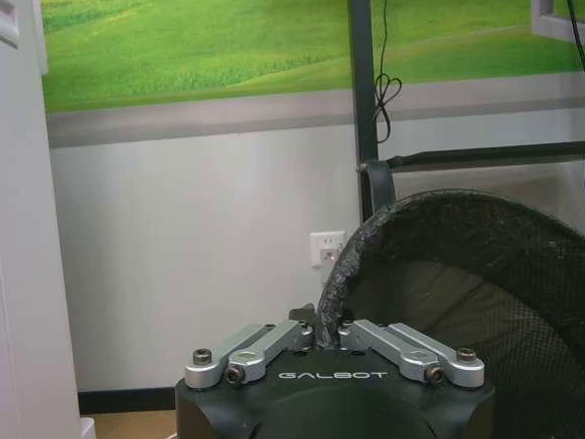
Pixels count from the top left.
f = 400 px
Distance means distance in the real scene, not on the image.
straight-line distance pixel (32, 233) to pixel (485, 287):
69 centimeters.
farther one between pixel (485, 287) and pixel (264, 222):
Pixel (264, 222).
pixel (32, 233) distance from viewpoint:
66 centimeters.
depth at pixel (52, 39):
96 centimeters.
